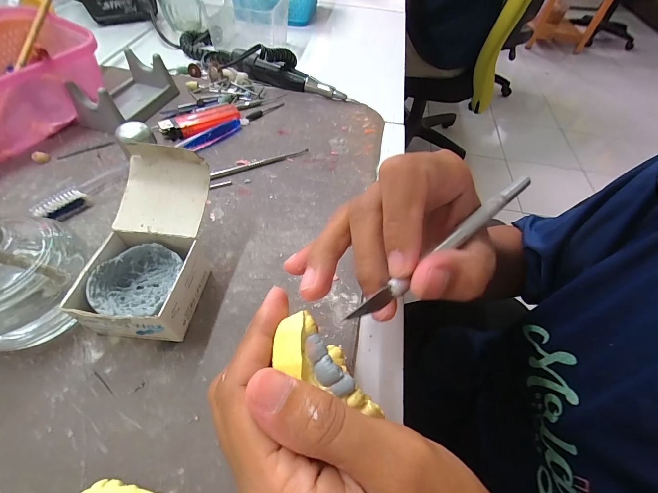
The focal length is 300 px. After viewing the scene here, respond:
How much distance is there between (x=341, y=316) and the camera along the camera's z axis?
200mm

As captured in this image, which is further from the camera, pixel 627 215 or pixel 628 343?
pixel 627 215

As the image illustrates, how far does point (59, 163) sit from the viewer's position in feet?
0.891

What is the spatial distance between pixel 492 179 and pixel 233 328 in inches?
62.01

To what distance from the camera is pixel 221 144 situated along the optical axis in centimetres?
30.0

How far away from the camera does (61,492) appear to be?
5.48 inches

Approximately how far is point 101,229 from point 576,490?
38.8cm

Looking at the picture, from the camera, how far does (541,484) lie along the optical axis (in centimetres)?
24.5

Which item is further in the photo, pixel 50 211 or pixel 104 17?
pixel 104 17

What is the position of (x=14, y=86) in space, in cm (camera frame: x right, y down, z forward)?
(-25.8, -13.1, 24.7)

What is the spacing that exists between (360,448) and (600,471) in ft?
0.656

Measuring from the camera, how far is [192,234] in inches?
7.36

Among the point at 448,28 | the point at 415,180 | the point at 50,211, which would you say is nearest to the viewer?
the point at 415,180

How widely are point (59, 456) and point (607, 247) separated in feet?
1.269

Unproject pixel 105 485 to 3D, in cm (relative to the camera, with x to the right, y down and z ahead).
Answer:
(-9.8, 10.5, 13.2)

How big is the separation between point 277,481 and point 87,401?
13.5 centimetres

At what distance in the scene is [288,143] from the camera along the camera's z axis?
0.311 m

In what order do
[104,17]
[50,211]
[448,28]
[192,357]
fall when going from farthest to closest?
[448,28] → [104,17] → [50,211] → [192,357]

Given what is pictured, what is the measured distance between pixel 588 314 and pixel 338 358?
217mm

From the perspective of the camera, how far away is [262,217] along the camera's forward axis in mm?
246

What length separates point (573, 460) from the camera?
0.694 feet

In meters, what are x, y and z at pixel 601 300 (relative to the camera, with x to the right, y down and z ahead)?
(0.210, 0.042, 0.232)
